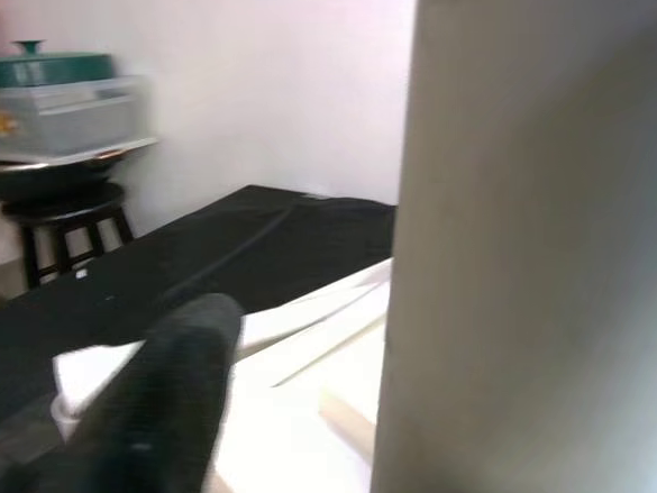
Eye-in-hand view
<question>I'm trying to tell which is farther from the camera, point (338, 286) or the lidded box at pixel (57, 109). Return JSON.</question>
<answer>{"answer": "lidded box at pixel (57, 109)"}</answer>
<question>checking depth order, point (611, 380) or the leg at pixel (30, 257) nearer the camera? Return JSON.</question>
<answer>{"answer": "point (611, 380)"}</answer>
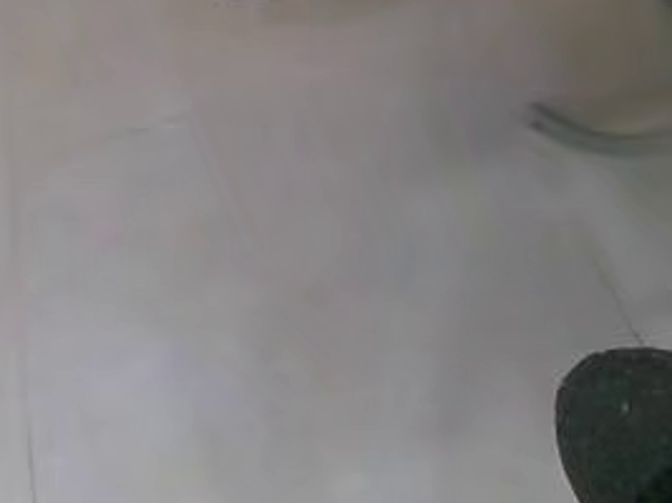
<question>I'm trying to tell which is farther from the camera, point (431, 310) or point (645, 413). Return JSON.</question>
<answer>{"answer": "point (431, 310)"}</answer>
